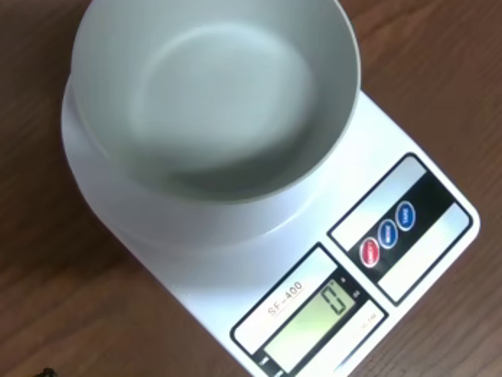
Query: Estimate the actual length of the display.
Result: 0.051 m.
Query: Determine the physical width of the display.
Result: 0.018 m.
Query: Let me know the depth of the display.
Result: 0.249 m.
